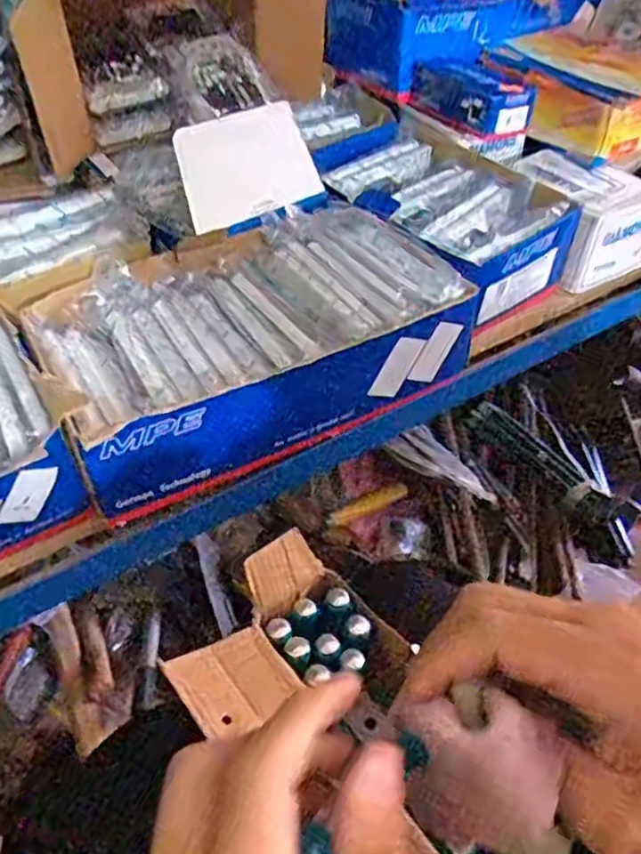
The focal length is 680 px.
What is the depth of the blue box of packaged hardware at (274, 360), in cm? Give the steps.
Opposite edges: (77, 454), (475, 288)
Real size ~ 31.8 cm
Apparent size = sqrt((475 - 77)**2 + (454 - 288)**2) = 431 px
Depth = focal length * real size / apparent size = 680 * 31.8 / 431 = 50.2 cm
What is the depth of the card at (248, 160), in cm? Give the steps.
Opposite edges: (182, 185), (308, 150)
Real size ~ 10.4 cm
Apparent size = sqrt((308 - 182)**2 + (185 - 150)**2) = 131 px
Depth = focal length * real size / apparent size = 680 * 10.4 / 131 = 54.0 cm
